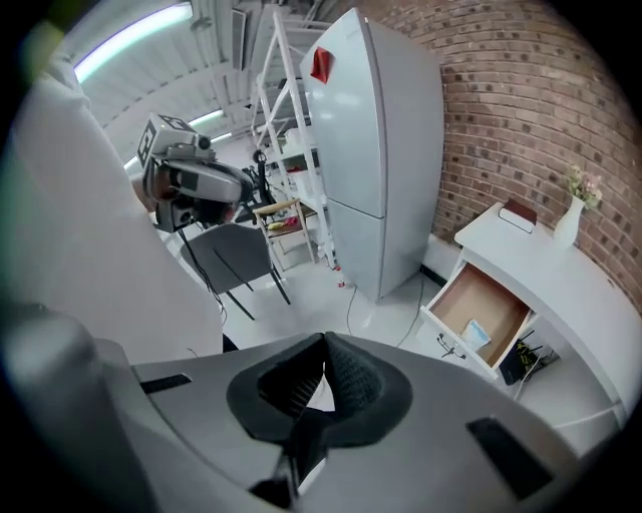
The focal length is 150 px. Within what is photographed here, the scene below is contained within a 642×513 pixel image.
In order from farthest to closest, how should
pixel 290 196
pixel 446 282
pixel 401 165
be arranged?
1. pixel 290 196
2. pixel 446 282
3. pixel 401 165

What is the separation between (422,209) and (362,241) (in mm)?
458

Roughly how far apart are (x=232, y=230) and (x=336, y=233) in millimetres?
791

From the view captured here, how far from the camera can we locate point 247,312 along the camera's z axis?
112.8cm

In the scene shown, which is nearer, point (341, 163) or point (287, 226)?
point (341, 163)

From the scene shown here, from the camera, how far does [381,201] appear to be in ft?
2.128

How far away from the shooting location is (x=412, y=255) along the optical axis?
1.106m

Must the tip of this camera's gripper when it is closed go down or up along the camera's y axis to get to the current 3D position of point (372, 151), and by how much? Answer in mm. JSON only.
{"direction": "up", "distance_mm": 483}

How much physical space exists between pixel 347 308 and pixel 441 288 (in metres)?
0.896

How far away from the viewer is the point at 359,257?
1056mm

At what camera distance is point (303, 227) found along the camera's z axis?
139.4cm

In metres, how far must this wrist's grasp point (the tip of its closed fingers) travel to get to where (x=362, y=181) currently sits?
0.742

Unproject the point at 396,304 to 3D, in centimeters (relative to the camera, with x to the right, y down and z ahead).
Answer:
(61.0, 39.1, 114.2)

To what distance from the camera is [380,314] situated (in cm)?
110.0

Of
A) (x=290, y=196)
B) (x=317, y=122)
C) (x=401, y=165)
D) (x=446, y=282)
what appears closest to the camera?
(x=401, y=165)

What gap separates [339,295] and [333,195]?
2.654 feet

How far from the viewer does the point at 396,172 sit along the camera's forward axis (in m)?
0.602

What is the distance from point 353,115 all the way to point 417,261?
119.8cm

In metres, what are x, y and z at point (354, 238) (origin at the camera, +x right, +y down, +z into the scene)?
(0.219, -0.117, 1.006)

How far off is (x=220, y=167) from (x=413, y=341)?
50.65 inches

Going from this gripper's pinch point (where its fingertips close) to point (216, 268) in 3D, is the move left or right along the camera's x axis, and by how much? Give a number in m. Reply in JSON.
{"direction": "left", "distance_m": 0.575}

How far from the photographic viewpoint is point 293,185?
1.802 meters

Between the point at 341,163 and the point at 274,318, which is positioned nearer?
the point at 341,163

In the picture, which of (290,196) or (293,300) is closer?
(293,300)

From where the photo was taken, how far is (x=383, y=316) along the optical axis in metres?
1.083

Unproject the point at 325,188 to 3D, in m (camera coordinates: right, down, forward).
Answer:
(0.026, -0.491, 1.051)

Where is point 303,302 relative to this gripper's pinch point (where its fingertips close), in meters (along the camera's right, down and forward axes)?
(-0.154, 0.346, 1.182)
